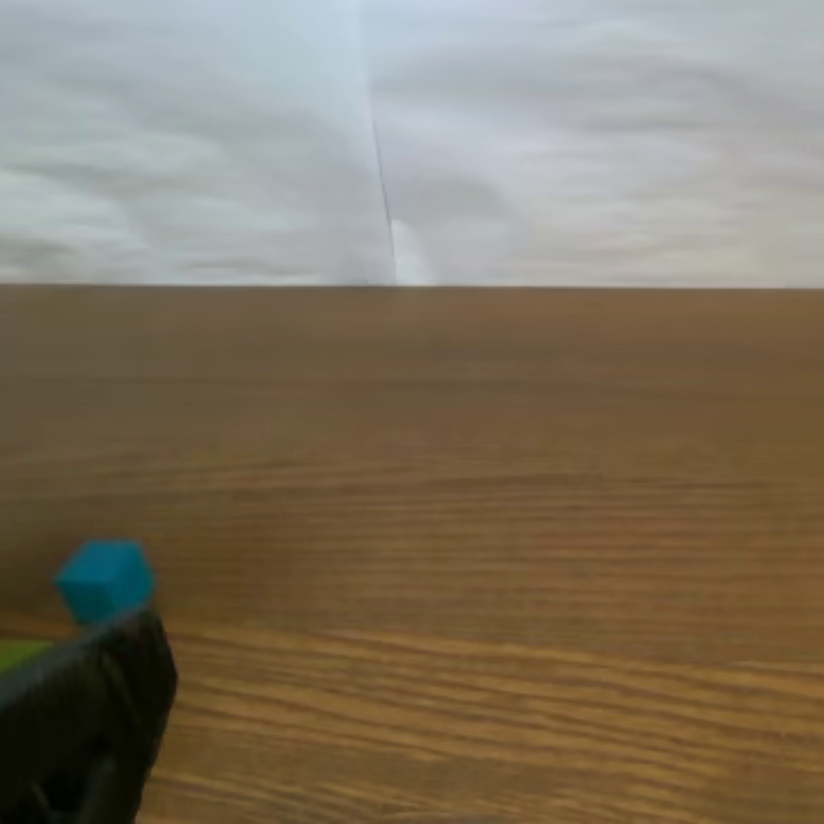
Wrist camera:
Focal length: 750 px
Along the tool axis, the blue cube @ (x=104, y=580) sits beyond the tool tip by 180 millimetres.
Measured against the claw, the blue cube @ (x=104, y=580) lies left.
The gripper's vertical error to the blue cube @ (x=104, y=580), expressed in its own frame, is 145 millimetres down.
